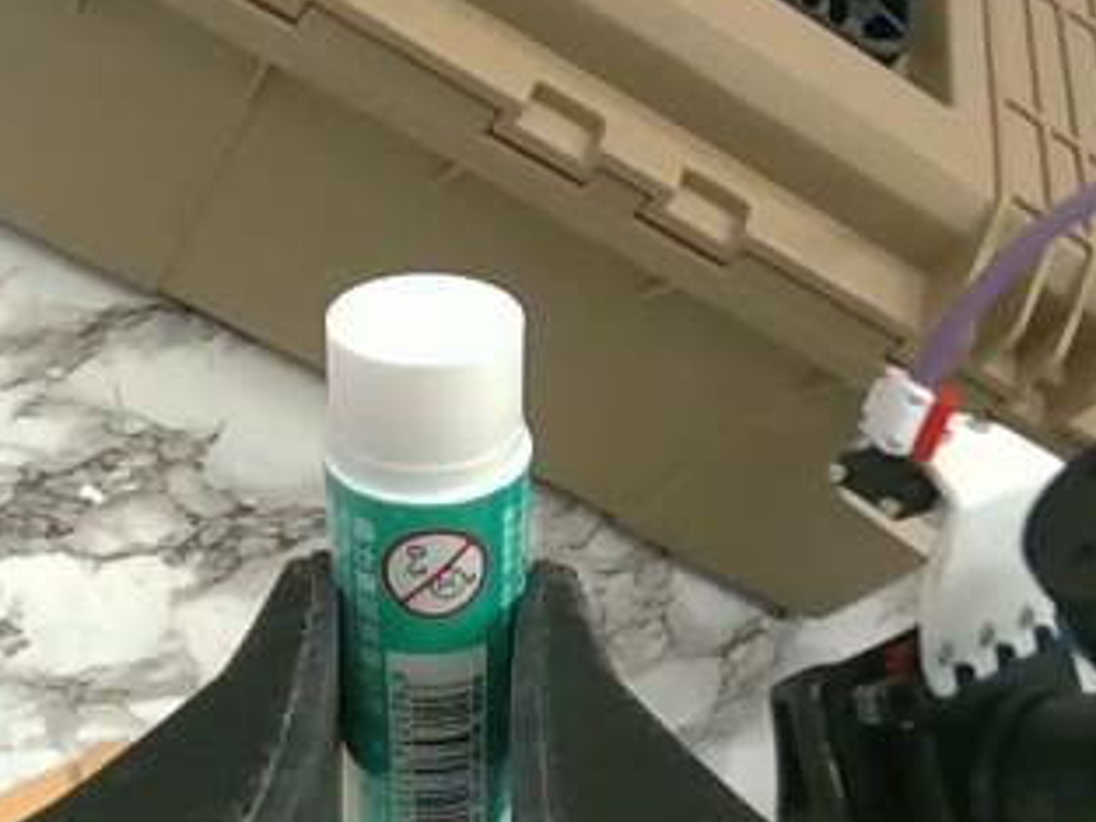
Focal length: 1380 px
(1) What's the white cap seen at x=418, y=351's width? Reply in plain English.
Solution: 1.7 centimeters wide.
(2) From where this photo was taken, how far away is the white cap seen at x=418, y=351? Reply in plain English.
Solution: Approximately 11.7 centimeters.
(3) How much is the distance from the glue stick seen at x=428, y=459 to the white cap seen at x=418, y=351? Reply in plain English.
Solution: Looks like 1.0 centimeters.
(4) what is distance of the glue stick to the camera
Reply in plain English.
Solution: The glue stick sits about 12.0 centimeters away.
